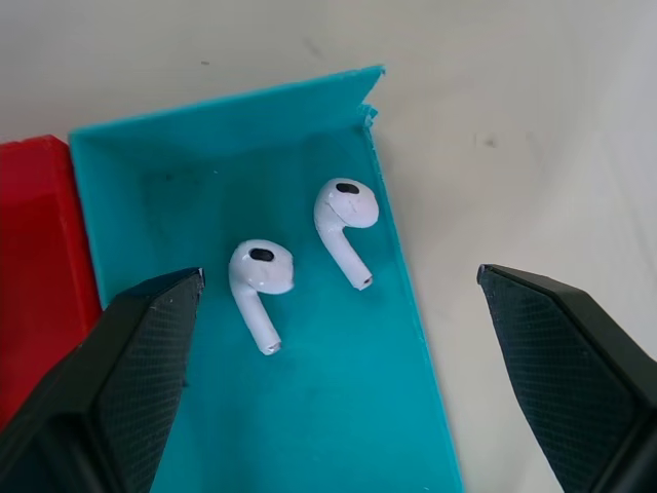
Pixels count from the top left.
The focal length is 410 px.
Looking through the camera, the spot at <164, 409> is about 7.8 cm away.
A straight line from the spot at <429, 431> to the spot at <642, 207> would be 12.9 cm long.
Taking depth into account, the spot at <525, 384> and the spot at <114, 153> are 13.1 cm apart.
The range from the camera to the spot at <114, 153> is 12.9 cm.
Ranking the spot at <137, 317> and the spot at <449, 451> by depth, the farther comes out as the spot at <449, 451>.
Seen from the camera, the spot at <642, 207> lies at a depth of 17.0 cm.
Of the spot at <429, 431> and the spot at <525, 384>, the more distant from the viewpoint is the spot at <429, 431>.
